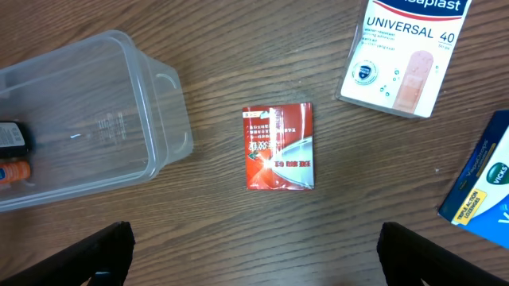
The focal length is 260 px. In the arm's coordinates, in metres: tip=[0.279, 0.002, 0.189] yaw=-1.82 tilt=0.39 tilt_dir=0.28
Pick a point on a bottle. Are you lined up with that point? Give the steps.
Bottle: pixel (14, 137)
Spot straight below the gripper: (287, 162)
Error right in the image ≈ -0.370 m
Error up in the image ≈ 0.016 m
Image right, in the arm's axes = (cos(yaw), sin(yaw)) = (cos(-1.82), sin(-1.82)) = (-0.247, -0.969)
Image up, in the arm's axes = (-sin(yaw), cos(yaw)) = (0.969, -0.247)
Move = error right * image right + error up * image up = -0.370 * (-0.247, -0.969) + 0.016 * (0.969, -0.247) = (0.107, 0.355) m
Goal = tip + move = (0.279, 0.002) + (0.107, 0.355) = (0.386, 0.357) m
Length of the move = sqrt(0.107^2 + 0.355^2) = 0.371 m
Lined up (within 0.02 m)? 0.371 >= 0.02, so no
